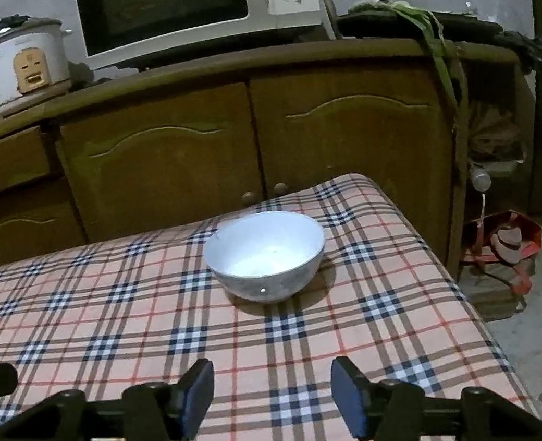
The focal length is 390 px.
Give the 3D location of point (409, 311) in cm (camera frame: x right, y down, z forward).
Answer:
(13.6, 8.6, 35.7)

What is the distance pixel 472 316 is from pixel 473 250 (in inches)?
28.33

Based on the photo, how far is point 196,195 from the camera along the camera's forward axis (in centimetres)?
72.3

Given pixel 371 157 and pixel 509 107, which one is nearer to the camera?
pixel 371 157

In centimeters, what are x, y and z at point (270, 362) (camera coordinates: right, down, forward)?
(-0.1, 12.8, 33.7)

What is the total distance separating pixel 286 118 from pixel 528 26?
103.9 centimetres

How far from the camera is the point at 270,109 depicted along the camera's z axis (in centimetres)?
66.0

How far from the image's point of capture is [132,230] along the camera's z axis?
748 mm

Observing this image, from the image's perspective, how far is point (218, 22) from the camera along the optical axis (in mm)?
658

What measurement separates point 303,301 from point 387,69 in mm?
449

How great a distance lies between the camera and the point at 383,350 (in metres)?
0.32

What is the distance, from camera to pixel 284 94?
64.8 centimetres

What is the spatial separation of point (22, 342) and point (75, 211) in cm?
38.8

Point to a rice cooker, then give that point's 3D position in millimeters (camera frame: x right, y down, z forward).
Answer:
(18,63), at (-596, -399, 733)

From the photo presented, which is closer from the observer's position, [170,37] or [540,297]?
[170,37]

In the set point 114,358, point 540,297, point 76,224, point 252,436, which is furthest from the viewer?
point 540,297

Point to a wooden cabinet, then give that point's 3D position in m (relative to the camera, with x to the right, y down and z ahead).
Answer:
(268,142), at (-0.004, -0.140, 0.683)

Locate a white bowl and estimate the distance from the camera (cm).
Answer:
[265,257], 44.9 cm

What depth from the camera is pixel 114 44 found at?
668 millimetres

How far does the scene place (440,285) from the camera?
15.04 inches
